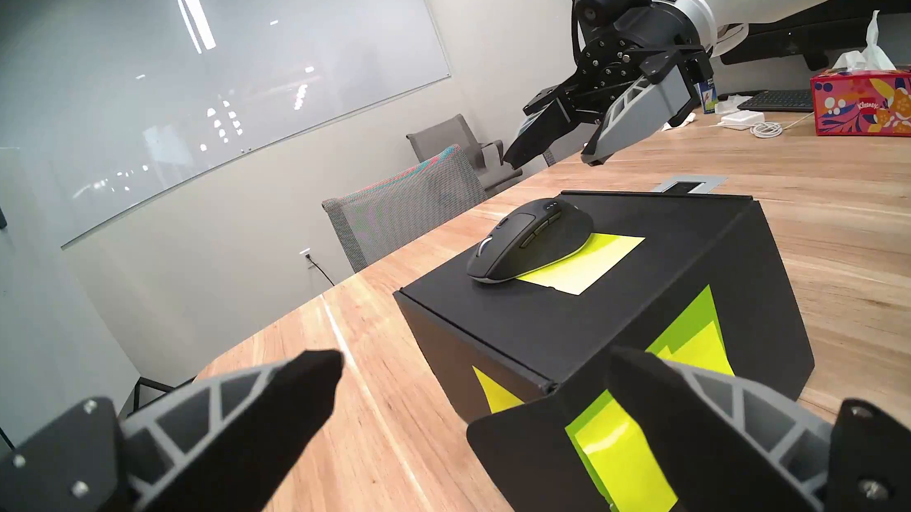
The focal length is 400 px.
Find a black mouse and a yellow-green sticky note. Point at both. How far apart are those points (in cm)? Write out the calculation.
Black mouse: at (544, 230), depth ≈ 29.9 cm
Yellow-green sticky note: at (580, 270), depth ≈ 27.6 cm
Offset across the image ≈ 3.6 cm
Depth offset = 29.9 - 27.6 = 2.3 cm
Total distance = sqrt(offset across the image^2 + depth offset^2) = sqrt(3.6^2 + 2.3^2) = 4.3 cm
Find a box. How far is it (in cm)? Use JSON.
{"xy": [857, 103], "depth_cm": 61.3}
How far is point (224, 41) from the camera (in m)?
2.131
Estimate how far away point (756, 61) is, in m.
1.166
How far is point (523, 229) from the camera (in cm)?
29.7
